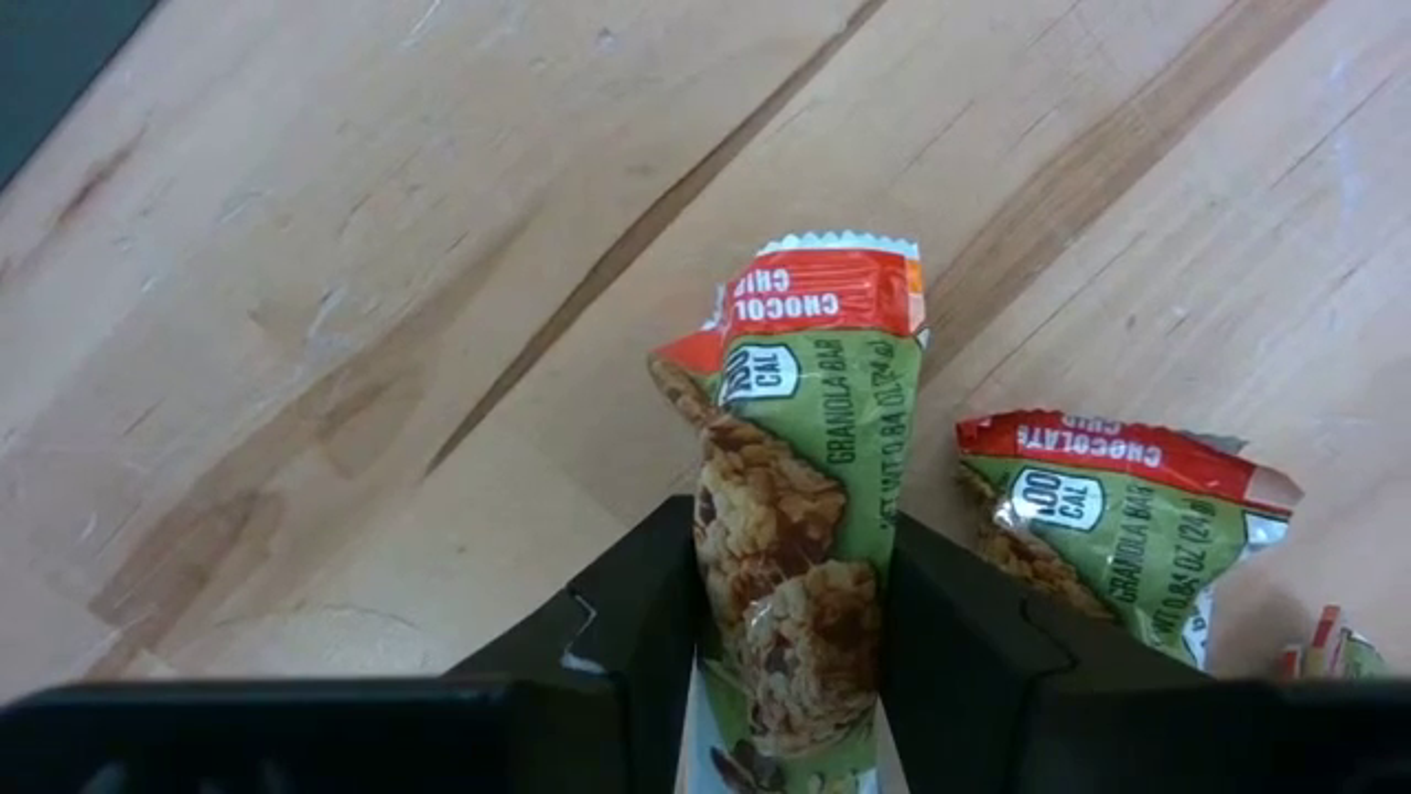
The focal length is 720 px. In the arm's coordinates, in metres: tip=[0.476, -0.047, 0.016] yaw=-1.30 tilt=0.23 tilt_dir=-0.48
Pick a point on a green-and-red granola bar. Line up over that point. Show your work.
Green-and-red granola bar: pixel (796, 530)
Where the gripper would land: (777, 528)
Gap right in the picture ≈ -0.004 m
Gap up in the picture ≈ 0.009 m
Picture right, in the arm's axes = (cos(yaw), sin(yaw)) = (cos(-1.30), sin(-1.30)) = (0.267, -0.964)
Picture up, in the arm's axes = (-sin(yaw), cos(yaw)) = (0.964, 0.267)
Move = gap right × picture right + gap up × picture up = -0.004 × (0.267, -0.964) + 0.009 × (0.964, 0.267) = (0.008, 0.006) m
Target = tip + move = (0.476, -0.047) + (0.008, 0.006) = (0.484, -0.041) m
Length of the move = √(0.008² + 0.006²) = 0.010 m
Lined up already (within 0.02 m)? 0.010 < 0.02, so yes
